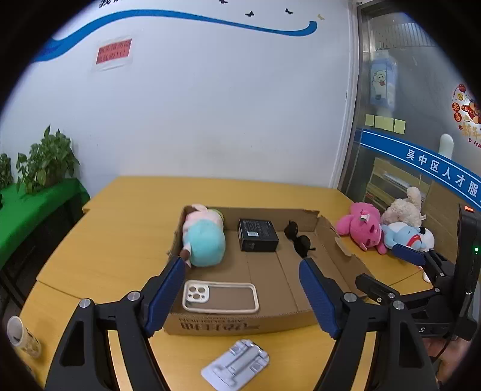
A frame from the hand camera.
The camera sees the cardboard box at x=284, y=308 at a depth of 323 mm.
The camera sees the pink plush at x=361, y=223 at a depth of 525 mm.
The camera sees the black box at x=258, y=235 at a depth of 470 mm.
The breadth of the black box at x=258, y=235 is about 103 mm.
